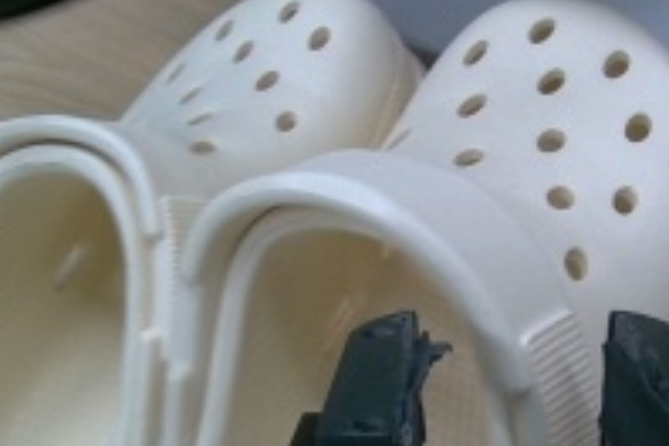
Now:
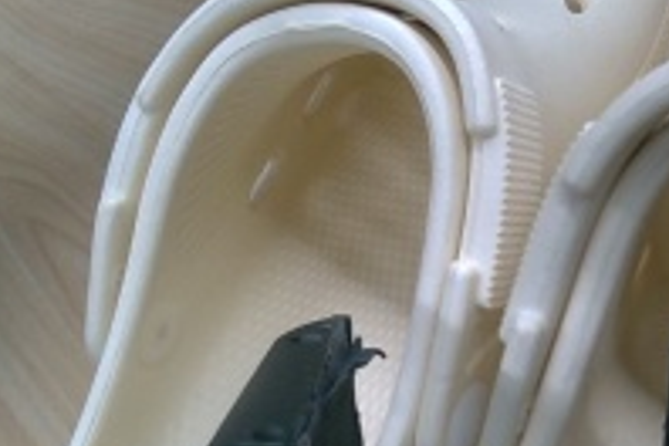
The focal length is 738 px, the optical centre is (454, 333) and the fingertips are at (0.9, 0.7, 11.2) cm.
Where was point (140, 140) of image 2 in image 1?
out of view
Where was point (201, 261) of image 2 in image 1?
[4, 335]
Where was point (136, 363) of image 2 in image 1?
out of view
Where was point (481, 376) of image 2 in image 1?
[160, 417]
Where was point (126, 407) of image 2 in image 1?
out of view
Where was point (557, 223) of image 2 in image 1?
[185, 301]
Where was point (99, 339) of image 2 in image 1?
out of view
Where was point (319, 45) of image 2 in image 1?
[51, 173]
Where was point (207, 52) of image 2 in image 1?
out of view
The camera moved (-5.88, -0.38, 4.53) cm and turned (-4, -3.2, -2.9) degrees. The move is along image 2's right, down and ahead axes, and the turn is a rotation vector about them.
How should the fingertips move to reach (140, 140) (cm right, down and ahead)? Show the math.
Match in image 1: out of view, so can't triangulate
Depth ~ 14.4 cm
Right of the camera = (x - centre x) * depth / focal length = (140 - 454) * 14.4 / 738 = -6.1 cm
Down from the camera = (y - centre y) * depth / focal length = (140 - 333) * 14.4 / 738 = -3.8 cm
From the fingertips = (right, down, depth) - fingertips = (-6.1, -3.8, 14.4) - (0.9, 0.7, 11.2) = (-7.0, -4.5, 3.2) cm
Between the fingers? no
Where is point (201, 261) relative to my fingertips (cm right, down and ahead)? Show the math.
Match in image 1: (4, 335)
Lens distortion: small
With the camera's turn undone = (4, 335) rotated by (4, 3.2, 2.9) degrees = (59, 263)
Disparity in x = 59 - 201 = -142 px
Pixels from centre = 59 - 454 = -395 px
Depth = (focal length * move right - pixels from centre * move ahead) / disparity = (738 * (-5.88) - (-395) * 4.53) / (-142) = (-4339.44 - (-1789.35)) / (-142) = -2550.09 / (-142) = 18.0 cm
Right of the camera = (x - centre x) * depth / focal length = (201 - 454) * 18.0 / 738 = -6.2 cm
Down from the camera = (y - centre y) * depth / focal length = (261 - 333) * 18.0 / 738 = -1.8 cm
From the fingertips = (right, down, depth) - fingertips = (-6.2, -1.8, 18.0) - (0.9, 0.7, 11.2) = (-7.1, -2.5, 6.8) cm
Between the fingers? no
